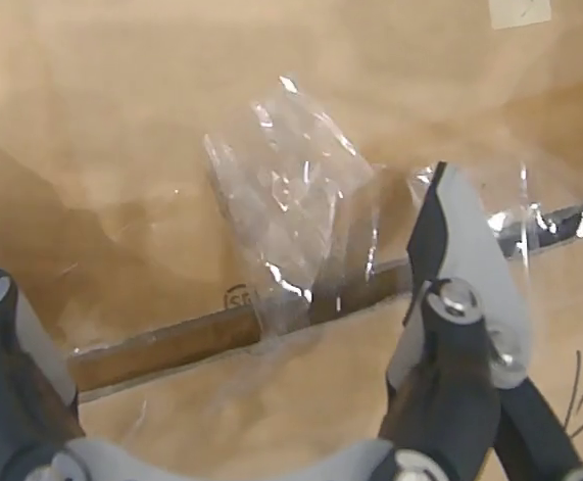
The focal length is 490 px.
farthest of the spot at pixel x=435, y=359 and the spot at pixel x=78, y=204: spot at pixel x=78, y=204
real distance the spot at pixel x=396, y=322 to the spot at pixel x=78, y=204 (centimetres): 9
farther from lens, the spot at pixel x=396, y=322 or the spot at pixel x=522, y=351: spot at pixel x=396, y=322
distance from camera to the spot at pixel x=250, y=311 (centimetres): 13
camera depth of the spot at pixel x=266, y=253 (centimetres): 13
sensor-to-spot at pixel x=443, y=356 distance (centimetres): 8
